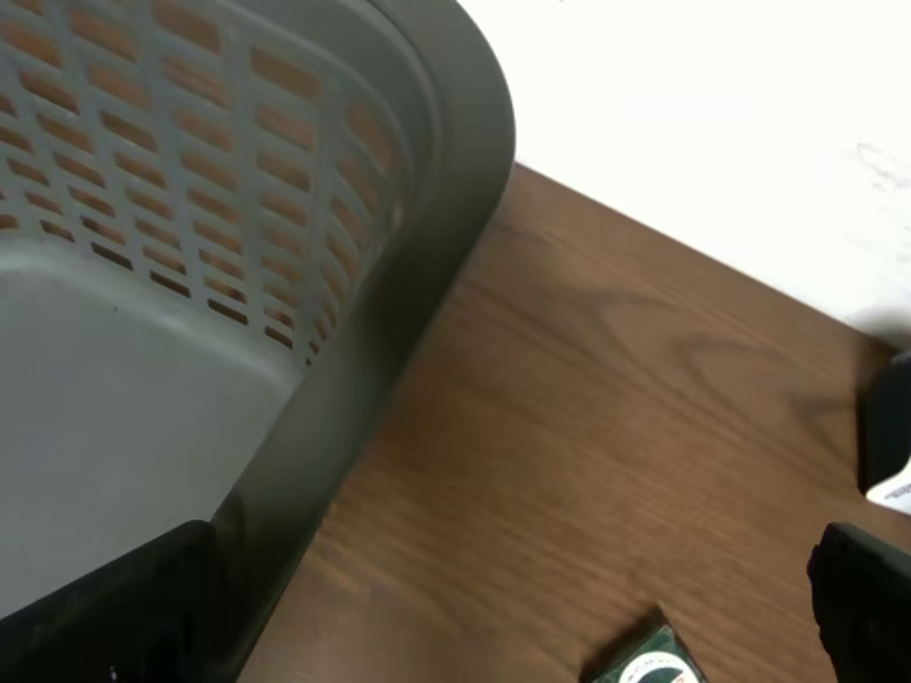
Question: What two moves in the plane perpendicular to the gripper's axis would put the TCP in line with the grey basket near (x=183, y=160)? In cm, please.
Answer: Shift 13.4 cm to the left and 2.9 cm up.

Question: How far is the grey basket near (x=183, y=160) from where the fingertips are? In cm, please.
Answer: The grey basket near (x=183, y=160) is 23.2 cm away.

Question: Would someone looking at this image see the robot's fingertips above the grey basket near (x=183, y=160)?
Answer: No.

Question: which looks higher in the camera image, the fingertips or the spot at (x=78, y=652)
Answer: In the camera image, the fingertips appear higher than the spot at (x=78, y=652).

